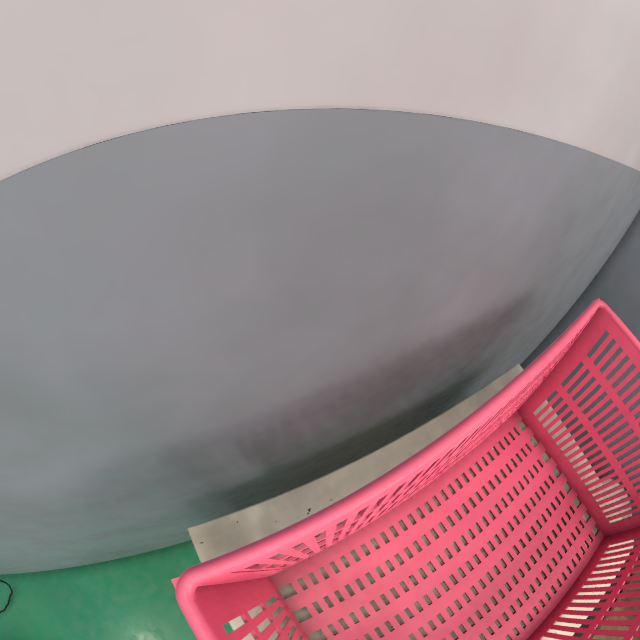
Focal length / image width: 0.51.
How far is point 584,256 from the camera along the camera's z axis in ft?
1.570

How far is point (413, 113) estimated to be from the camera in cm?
12.7

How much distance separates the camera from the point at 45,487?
21.6cm

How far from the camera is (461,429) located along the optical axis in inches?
8.32

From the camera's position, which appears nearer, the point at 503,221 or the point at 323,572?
the point at 503,221

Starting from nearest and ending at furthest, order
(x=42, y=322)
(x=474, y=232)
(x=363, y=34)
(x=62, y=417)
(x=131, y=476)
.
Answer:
(x=363, y=34) < (x=42, y=322) < (x=62, y=417) < (x=474, y=232) < (x=131, y=476)

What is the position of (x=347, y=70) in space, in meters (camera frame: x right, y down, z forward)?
(0.011, -0.097, 0.101)

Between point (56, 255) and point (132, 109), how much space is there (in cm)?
6.4

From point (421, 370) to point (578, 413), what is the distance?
291mm

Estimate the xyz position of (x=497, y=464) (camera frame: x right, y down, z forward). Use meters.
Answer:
(0.287, 0.234, 0.439)

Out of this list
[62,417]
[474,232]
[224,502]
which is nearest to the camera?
[62,417]

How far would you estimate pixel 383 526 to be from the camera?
0.375 m

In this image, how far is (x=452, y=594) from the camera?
308mm

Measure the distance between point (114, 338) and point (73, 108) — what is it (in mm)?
113

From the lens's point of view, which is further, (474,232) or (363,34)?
(474,232)

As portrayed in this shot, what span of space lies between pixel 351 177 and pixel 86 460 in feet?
0.972

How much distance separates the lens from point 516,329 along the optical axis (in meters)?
0.565

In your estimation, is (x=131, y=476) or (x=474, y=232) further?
(x=131, y=476)

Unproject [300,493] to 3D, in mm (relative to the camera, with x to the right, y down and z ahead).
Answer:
(-27, 237, 403)

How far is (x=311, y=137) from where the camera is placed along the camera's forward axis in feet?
0.388

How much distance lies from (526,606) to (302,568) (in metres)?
0.352

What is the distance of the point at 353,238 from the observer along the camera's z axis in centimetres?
17.5

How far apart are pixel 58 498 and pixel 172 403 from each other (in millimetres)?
237
